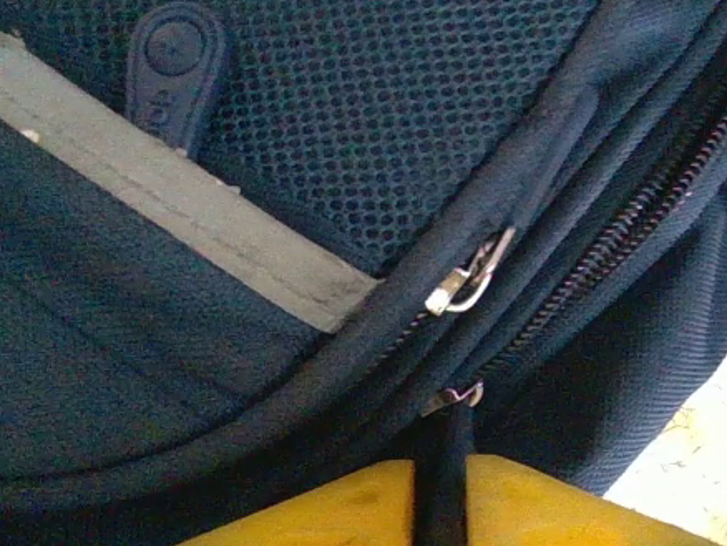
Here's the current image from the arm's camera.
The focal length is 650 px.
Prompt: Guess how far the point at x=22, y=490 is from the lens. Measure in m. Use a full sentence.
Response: From where the picture was taken, the point at x=22, y=490 is about 0.104 m away.

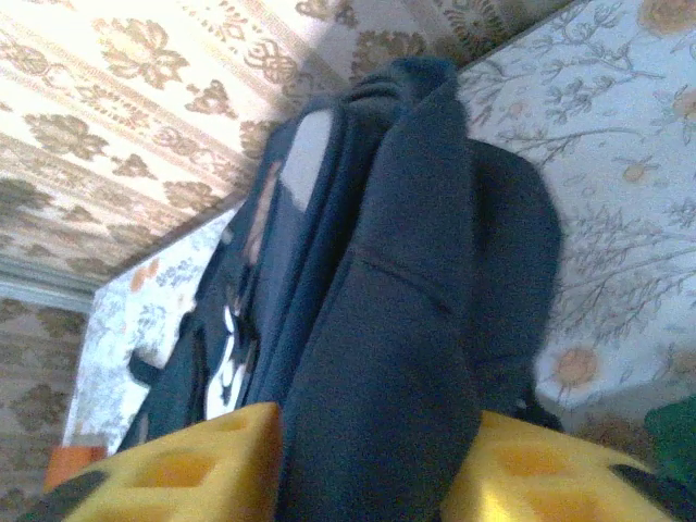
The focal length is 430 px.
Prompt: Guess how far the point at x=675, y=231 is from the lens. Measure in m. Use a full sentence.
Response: From where the picture was taken, the point at x=675, y=231 is about 0.203 m away.

